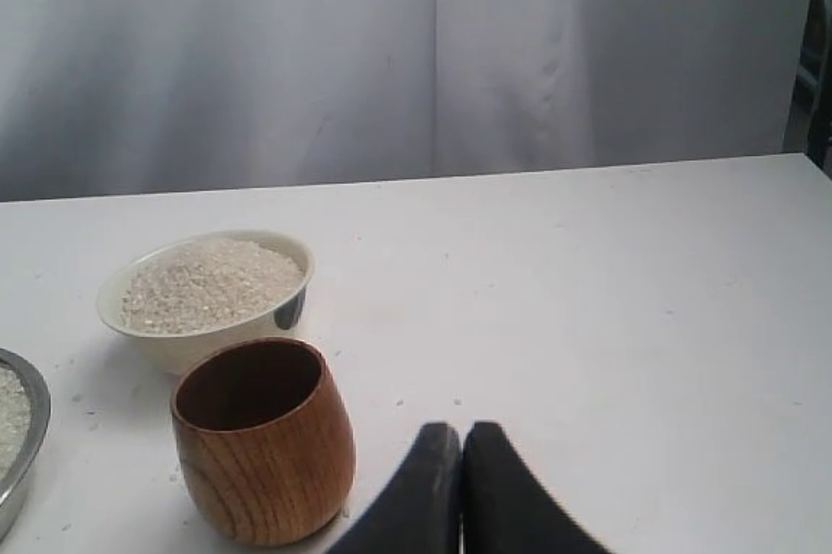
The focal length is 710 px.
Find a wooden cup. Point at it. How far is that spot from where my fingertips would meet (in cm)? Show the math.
Where the fingertips would meet: pixel (459, 516), depth ≈ 12.0 cm
Wooden cup: pixel (264, 430), depth ≈ 28.5 cm
Ahead = object depth − fingertip depth = 28.5 − 12.0 = 16.5 cm
Right of the fingertips ≈ -7.6 cm
Down from the fingertips ≈ 1.2 cm
Total distance = √(ahead² + right² + down²) = √(16.5² + (-7.6)² + 1.2²) = 18.2 cm
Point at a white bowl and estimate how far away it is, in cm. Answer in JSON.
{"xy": [172, 353], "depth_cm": 39.9}
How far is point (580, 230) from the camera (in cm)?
56.7
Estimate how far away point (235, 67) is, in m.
0.815
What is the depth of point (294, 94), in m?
0.826
